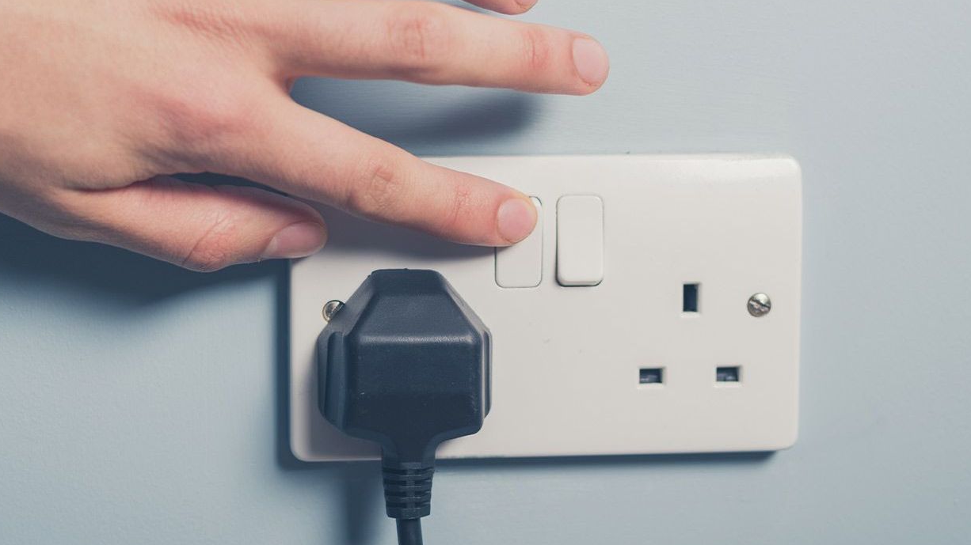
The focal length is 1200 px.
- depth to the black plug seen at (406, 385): 31.9 centimeters
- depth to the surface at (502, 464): 36.4 centimeters
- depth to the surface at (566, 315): 34.8 centimeters
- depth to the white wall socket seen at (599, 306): 34.8 centimeters
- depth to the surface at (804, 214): 36.2 centimeters
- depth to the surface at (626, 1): 35.3 centimeters
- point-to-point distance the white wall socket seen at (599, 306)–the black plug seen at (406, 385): 6.6 centimeters
